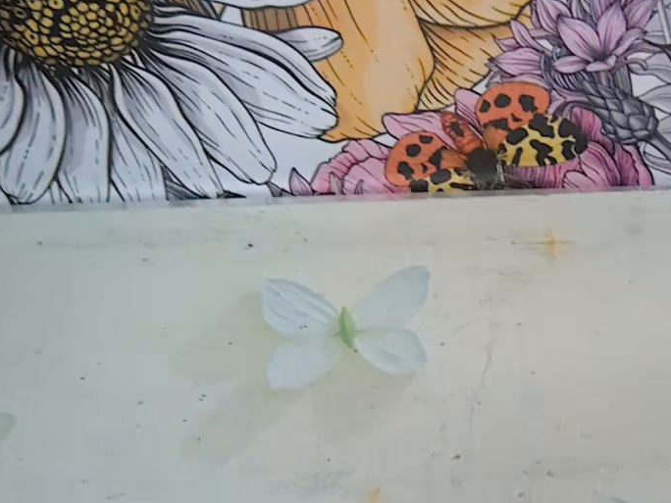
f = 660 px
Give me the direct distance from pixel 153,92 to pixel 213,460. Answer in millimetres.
245 millimetres

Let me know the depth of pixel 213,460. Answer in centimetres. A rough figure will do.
36 centimetres

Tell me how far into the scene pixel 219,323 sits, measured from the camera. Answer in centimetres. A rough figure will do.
43 centimetres

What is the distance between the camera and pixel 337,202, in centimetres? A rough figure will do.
49 centimetres

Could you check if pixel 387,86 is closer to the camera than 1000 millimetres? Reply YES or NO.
YES

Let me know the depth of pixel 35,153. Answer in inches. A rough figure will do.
21 inches

